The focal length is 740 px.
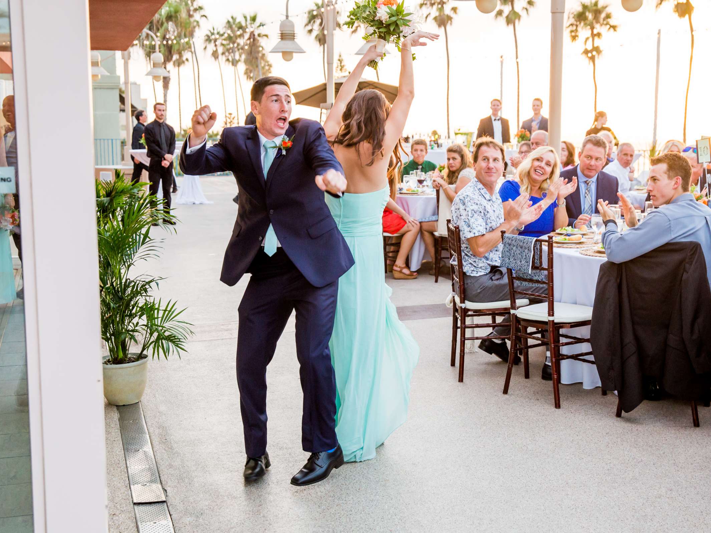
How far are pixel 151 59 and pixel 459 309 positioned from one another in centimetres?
1603

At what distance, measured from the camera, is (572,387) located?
176 inches

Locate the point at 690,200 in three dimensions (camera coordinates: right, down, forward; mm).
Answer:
(1699, -334, 3765)

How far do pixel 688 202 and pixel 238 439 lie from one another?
256 centimetres

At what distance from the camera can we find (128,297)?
151 inches

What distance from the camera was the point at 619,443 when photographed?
11.7ft

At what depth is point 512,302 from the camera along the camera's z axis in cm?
433

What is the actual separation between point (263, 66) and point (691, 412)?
52.9m

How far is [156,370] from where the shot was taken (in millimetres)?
4765

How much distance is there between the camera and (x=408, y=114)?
3.26 m

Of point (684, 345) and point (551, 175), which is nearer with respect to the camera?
point (684, 345)

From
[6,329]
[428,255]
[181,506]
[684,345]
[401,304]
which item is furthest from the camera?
[428,255]

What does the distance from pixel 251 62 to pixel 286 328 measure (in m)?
49.9

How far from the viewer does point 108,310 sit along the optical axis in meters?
3.85

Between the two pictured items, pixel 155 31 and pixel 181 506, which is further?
pixel 155 31

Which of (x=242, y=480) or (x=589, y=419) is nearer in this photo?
(x=242, y=480)

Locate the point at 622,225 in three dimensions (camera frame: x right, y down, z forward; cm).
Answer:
(169, -26, 470)

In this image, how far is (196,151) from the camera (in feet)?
9.70

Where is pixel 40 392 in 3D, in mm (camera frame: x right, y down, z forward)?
(-754, 302, 1747)

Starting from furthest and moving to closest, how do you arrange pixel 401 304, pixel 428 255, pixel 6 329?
pixel 428 255 > pixel 401 304 > pixel 6 329

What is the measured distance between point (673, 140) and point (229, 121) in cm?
2421

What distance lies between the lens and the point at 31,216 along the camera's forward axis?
1.68 metres

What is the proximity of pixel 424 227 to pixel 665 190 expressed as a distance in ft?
14.1
